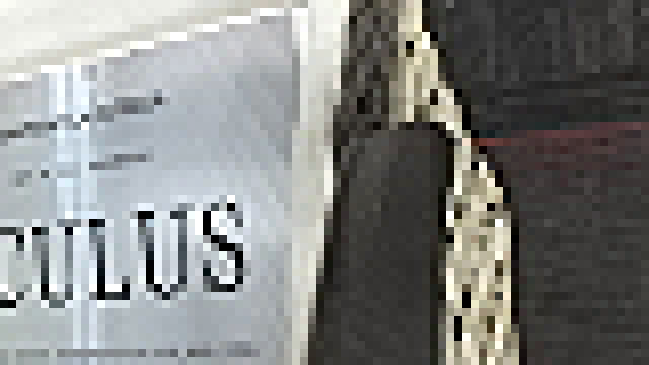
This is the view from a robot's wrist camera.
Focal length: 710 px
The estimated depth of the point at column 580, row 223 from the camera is 23 inches.
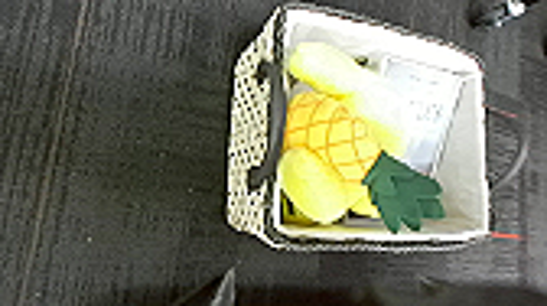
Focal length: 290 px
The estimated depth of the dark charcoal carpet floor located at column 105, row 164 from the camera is 16 inches.
